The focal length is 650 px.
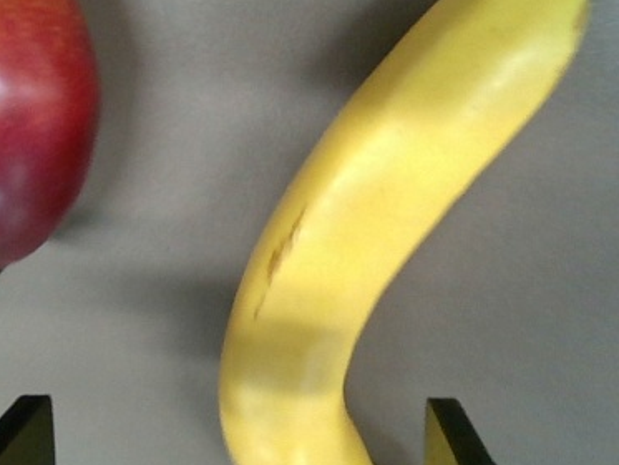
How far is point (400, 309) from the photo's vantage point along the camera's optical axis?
213 millimetres

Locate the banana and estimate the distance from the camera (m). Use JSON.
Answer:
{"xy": [392, 249], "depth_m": 0.167}

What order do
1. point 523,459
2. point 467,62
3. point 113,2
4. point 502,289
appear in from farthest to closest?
point 523,459 → point 502,289 → point 113,2 → point 467,62

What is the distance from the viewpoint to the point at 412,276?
0.209 meters

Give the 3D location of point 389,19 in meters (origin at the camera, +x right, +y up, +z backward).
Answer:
(0.022, 0.060, -0.178)

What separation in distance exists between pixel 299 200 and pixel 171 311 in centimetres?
7.2

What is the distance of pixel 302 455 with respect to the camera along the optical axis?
0.194 metres

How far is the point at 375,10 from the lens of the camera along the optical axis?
0.177 m

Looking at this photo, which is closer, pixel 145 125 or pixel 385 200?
pixel 385 200

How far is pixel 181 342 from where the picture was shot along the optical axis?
0.216m

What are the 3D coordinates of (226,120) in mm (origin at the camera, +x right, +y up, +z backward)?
(-25, 33, -188)

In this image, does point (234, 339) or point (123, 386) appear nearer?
point (234, 339)

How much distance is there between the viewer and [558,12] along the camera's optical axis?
0.490ft

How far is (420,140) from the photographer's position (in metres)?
0.154

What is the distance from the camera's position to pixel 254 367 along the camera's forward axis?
0.180 m

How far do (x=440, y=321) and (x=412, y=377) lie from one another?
0.023 meters

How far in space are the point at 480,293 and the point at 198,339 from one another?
0.307ft

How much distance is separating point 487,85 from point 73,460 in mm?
191
